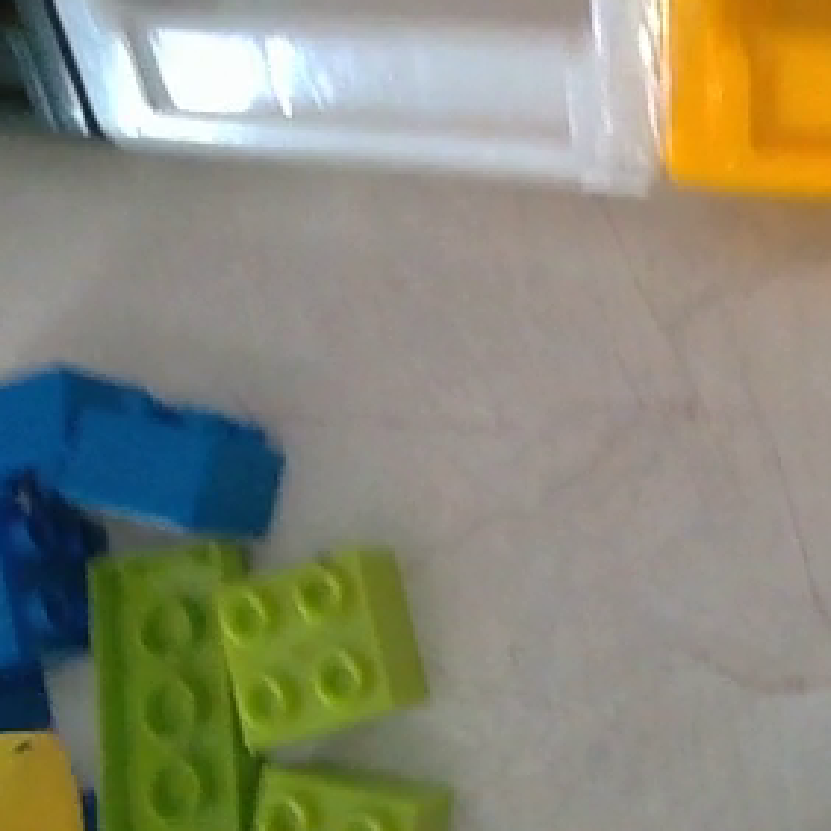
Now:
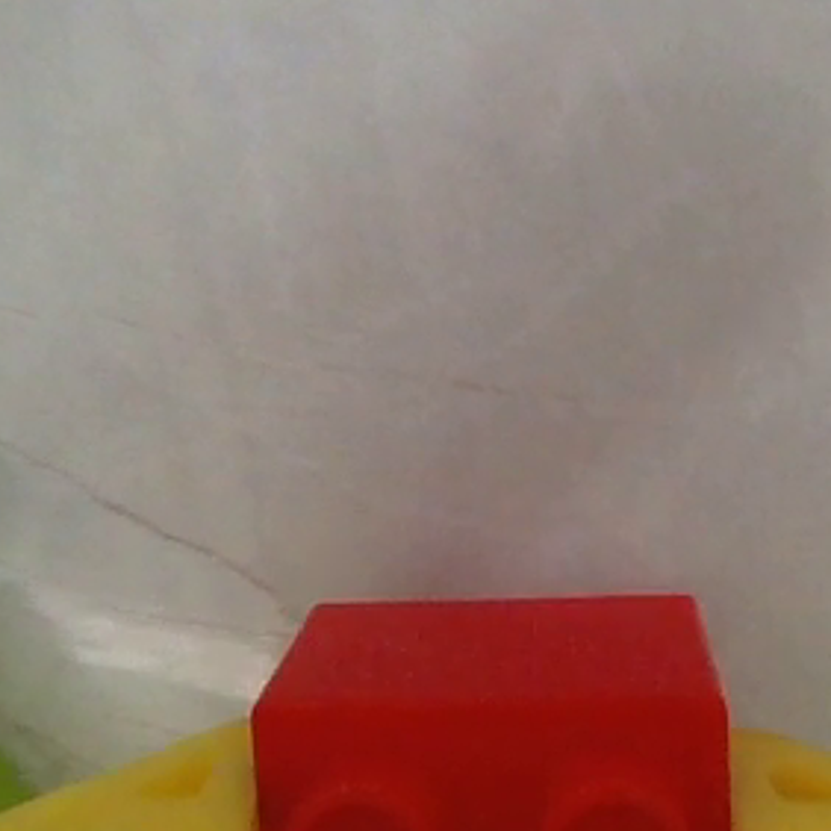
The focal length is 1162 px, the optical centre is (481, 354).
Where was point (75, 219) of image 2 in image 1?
out of view
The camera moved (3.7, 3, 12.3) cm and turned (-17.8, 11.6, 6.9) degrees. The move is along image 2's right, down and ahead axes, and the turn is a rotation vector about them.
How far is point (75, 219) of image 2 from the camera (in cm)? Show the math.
In image 1: out of view, so can't triangulate
Estimated depth ≈ 10.5 cm
